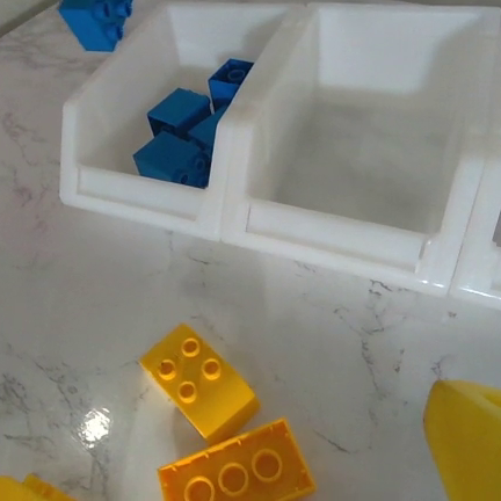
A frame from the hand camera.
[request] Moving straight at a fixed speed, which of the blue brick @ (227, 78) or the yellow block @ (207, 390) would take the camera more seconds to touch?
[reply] The blue brick
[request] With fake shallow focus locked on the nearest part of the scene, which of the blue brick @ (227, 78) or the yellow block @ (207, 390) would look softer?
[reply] The blue brick
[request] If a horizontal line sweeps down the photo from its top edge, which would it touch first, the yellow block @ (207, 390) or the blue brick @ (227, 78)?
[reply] The blue brick
